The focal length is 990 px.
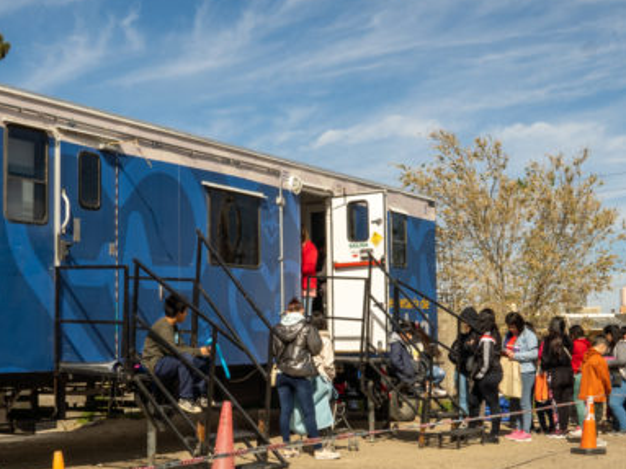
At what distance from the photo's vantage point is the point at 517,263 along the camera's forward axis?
28900 millimetres

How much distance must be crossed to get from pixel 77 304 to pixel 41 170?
132cm

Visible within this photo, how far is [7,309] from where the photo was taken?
335 inches

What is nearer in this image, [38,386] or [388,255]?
[38,386]

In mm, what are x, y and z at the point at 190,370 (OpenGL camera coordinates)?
(-1132, -1256, -9028)

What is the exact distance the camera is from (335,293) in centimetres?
1369

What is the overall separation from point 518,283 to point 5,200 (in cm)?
2197

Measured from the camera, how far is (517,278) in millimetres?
28855

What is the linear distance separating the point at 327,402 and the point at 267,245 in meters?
2.07

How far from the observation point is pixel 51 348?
352 inches

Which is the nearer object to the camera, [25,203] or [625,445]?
[25,203]

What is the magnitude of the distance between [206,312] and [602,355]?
558 centimetres

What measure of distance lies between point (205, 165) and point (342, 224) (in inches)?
118

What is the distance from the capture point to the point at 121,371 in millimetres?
8796

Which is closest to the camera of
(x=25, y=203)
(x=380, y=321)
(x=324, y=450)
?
(x=25, y=203)

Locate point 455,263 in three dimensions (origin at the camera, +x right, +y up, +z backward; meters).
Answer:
(4.05, -0.86, -29.15)

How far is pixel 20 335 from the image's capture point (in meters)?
8.62

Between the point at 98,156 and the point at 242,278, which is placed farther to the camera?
the point at 242,278

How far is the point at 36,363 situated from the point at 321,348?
116 inches

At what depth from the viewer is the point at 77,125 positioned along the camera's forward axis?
9.40 meters

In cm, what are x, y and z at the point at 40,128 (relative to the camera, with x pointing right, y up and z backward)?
(-255, 100, -902)

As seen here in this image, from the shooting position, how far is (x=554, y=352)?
13103mm

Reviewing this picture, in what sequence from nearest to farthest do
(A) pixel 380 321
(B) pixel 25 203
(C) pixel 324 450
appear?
(B) pixel 25 203 < (C) pixel 324 450 < (A) pixel 380 321
